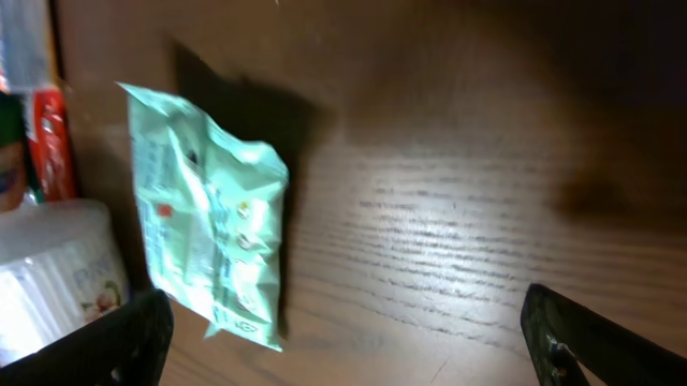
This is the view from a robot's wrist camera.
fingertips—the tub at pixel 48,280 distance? roughly 17.8 cm
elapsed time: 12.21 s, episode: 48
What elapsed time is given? 12.21 s
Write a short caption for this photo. Pale green packet on a wooden table
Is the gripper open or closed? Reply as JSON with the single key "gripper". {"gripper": "open"}
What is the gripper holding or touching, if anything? Nothing, as far as can be seen
